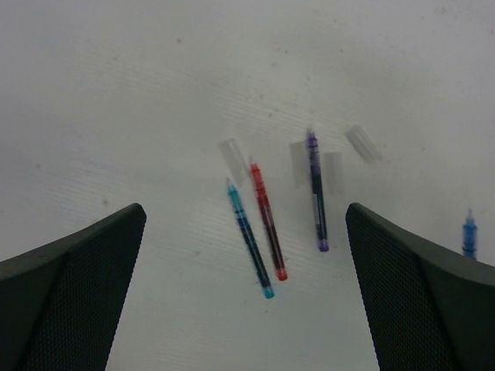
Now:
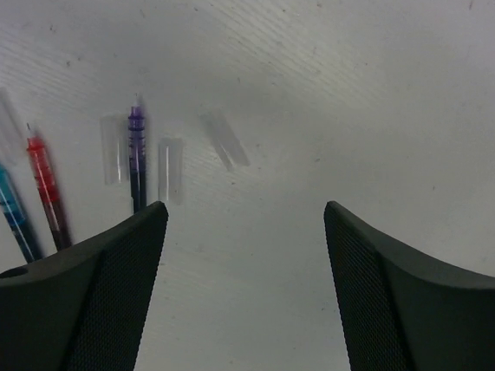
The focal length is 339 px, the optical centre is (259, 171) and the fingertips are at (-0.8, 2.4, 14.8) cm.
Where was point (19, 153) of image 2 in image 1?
[245, 176]
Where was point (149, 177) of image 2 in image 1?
[322, 179]
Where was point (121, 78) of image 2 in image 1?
[300, 118]
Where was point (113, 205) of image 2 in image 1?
[301, 201]
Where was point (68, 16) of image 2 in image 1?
[269, 88]
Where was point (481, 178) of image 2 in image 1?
out of view
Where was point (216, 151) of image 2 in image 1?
[360, 155]
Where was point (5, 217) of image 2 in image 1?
[238, 221]
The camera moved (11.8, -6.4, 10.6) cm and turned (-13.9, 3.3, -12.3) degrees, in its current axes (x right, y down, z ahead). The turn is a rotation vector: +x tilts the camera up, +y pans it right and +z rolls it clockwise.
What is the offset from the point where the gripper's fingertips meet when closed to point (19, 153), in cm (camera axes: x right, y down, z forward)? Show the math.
In image 1: (245, 176)
Lens distortion: small
Corrected for the turn = (245, 176) rotated by (13.9, -3.3, 12.3) degrees = (233, 87)
Disparity in x = 233 − 19 = 214 px
Pixels from centre = 233 − 259 = -26 px
Depth = (focal length × move right − pixels from centre × move ahead) ÷ disparity = (339 × 11.8 − (-26) × 10.6) ÷ 214 = (4000.2 − (-275.6)) ÷ 214 = 4275.8 ÷ 214 = 20.0 cm
Right of the camera ≈ -14.4 cm
Down from the camera ≈ -1.1 cm
From the fingertips = (right, down, depth) − fingertips = (-14.4, -1.1, 20.0) − (-0.8, 2.4, 14.8) = (-13.6, -3.5, 5.2) cm
Would closing now pinch that exact spot? no
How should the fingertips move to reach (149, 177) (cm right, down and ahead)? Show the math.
In image 1: (322, 179)
Lens distortion: small
Corrected for the turn = (322, 179) rotated by (13.9, -3.3, 12.3) degrees = (309, 108)
Disparity in x = 309 − 149 = 160 px
Pixels from centre = 309 − 259 = 50 px
Depth = (focal length × move right − pixels from centre × move ahead) ÷ disparity = (339 × 11.8 − 50 × 10.6) ÷ 160 = (4000.2 − 530) ÷ 160 = 3470.2 ÷ 160 = 21.7 cm
Right of the camera = (x − centre x) × depth ÷ focal length = (149 − 259) × 21.7 ÷ 339 = -7.0 cm
Down from the camera = (y − centre y) × depth ÷ focal length = (177 − 171) × 21.7 ÷ 339 = 0.4 cm
From the fingertips = (right, down, depth) − fingertips = (-7.0, 0.4, 21.7) − (-0.8, 2.4, 14.8) = (-6.2, -2.0, 6.9) cm
Would closing now pinch that exact spot? no
